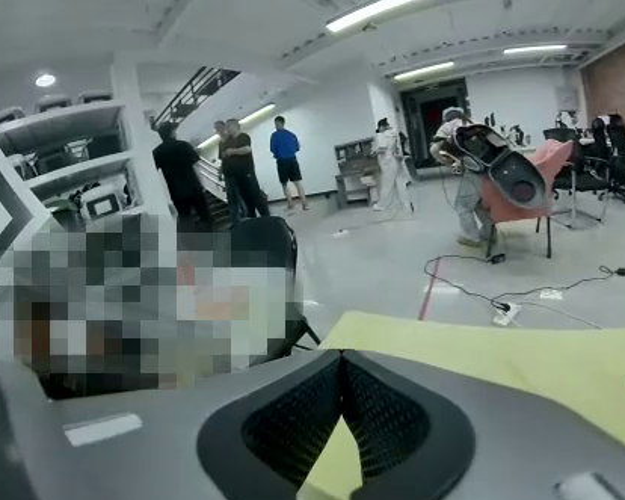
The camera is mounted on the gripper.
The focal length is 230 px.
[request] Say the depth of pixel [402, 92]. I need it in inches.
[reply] Around 184.2 inches.
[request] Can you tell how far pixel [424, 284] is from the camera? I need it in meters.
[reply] Looks like 1.488 meters.
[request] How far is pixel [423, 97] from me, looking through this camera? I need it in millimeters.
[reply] About 4469 millimeters from the camera.
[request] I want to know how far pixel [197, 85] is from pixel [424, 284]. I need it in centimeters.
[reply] Estimated: 645.3 centimeters.
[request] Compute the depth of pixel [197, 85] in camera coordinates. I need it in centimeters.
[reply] Roughly 462.9 centimeters from the viewpoint.
